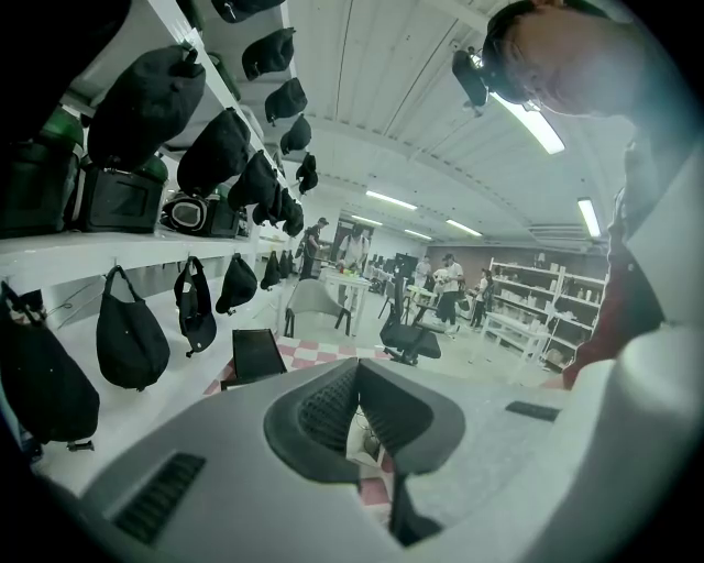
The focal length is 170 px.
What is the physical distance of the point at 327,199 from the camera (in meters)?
4.46

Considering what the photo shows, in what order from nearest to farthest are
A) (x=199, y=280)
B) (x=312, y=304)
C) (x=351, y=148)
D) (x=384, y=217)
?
(x=199, y=280), (x=312, y=304), (x=351, y=148), (x=384, y=217)

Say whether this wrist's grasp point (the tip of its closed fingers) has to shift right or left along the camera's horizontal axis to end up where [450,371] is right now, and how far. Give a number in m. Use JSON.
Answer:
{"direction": "right", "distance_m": 1.186}

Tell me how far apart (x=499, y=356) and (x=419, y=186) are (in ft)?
11.86

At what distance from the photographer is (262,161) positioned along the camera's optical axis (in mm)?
489

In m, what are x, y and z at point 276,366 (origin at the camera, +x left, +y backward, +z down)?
(0.221, -0.417, 0.255)

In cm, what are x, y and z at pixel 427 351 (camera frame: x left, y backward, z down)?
(-63.2, -129.1, 63.4)

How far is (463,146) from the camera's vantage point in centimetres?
162.1

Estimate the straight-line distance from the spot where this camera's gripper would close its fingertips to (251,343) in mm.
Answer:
528

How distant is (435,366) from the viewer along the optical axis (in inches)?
70.64

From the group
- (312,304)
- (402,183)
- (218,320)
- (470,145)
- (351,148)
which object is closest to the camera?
(218,320)

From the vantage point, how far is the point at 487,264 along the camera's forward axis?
377.2 centimetres

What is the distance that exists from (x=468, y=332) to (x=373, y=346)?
2.53 meters

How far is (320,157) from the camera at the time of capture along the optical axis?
2.87 m

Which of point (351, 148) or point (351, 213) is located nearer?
point (351, 148)

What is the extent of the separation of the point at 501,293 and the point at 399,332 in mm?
3762

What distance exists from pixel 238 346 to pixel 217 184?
47.9 cm

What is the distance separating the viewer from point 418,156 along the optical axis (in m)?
2.04

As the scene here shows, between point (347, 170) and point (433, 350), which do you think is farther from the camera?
point (347, 170)

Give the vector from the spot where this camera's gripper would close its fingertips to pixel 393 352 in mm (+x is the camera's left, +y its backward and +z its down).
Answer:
(-414, -1551, 747)

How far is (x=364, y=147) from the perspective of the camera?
2.30 m

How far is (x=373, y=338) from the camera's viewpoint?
7.642 ft

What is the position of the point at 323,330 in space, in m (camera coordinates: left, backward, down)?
(0.248, -1.333, 0.439)

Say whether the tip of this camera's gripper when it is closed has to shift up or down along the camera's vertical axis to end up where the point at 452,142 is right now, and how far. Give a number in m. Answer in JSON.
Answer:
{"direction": "up", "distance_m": 1.841}

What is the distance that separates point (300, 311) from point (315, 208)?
3.98m

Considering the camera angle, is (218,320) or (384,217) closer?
(218,320)

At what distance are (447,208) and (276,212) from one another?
4.25 meters
